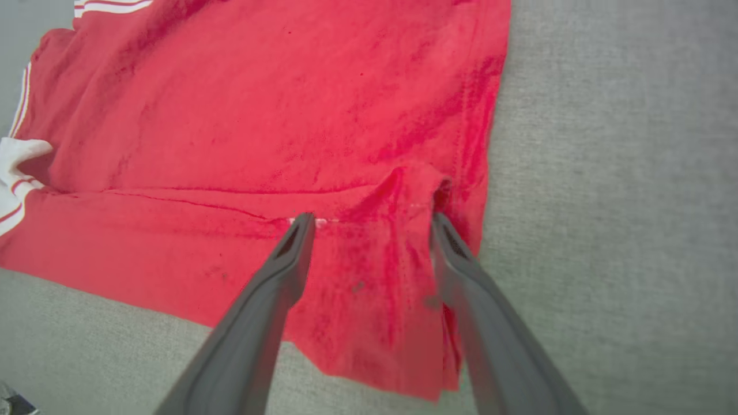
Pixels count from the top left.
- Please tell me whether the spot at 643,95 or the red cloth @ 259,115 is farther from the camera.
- The red cloth @ 259,115.
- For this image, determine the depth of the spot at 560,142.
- About 12.8 cm.
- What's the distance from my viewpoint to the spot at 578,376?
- About 10.8 cm.
